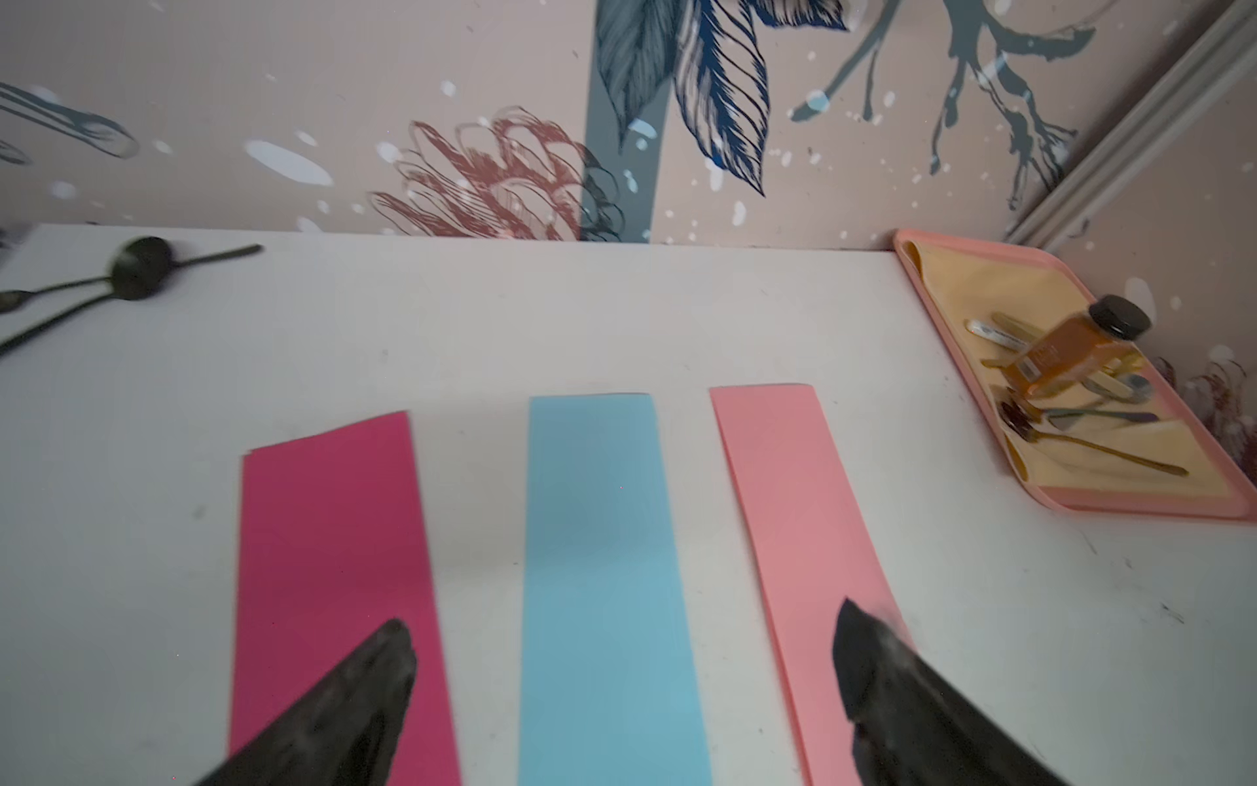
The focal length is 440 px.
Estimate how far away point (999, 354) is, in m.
0.50
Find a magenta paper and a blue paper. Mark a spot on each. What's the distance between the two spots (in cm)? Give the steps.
Magenta paper: at (326, 544), depth ≈ 28.2 cm
Blue paper: at (598, 530), depth ≈ 31.6 cm
Gap across the image ≈ 17.2 cm
Depth gap = 31.6 − 28.2 = 3.4 cm
Total distance = √(gap across the image² + depth gap²) = √(17.2² + 3.4²) = 17.5 cm
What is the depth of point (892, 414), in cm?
42.9
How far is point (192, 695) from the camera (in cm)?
23.3
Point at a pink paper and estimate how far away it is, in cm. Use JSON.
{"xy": [789, 489], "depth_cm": 36.2}
